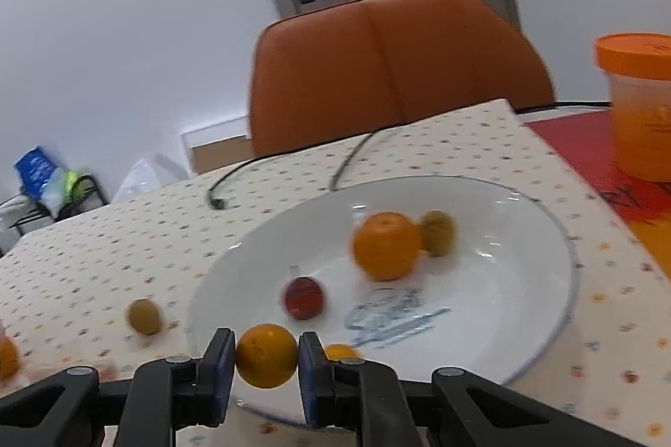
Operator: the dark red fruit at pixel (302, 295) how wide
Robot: Roughly 2.4 centimetres
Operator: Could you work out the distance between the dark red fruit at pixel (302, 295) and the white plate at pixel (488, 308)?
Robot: Roughly 10.5 centimetres
